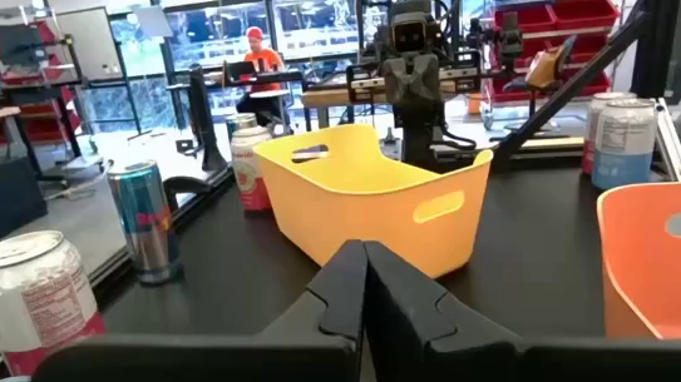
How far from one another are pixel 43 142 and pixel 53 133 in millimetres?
134

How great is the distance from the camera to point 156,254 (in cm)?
45.0

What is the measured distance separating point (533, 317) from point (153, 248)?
38.7 cm

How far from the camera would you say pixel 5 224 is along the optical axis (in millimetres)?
2952

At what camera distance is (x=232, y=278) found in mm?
430

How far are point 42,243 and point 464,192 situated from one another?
0.346 meters

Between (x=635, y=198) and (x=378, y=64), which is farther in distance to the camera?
(x=378, y=64)

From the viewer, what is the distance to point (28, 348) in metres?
0.275

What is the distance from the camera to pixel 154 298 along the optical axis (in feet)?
1.346

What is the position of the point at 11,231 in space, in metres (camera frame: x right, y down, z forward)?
(-2.513, 0.306, 2.990)

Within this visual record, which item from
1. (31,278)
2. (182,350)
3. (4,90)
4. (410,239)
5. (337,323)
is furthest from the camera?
(4,90)

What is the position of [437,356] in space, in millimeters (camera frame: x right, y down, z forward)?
(13, 23, 56)

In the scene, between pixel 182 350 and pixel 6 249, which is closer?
pixel 182 350

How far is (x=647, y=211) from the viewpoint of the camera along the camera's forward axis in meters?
0.308

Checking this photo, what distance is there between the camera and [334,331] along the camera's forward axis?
0.060 m

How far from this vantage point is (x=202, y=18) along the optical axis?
388.9 centimetres

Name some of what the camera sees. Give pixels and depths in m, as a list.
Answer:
- slim blue-silver can (146,217): 0.438 m
- pink-white can (36,293): 0.268 m

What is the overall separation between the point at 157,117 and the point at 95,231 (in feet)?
5.978
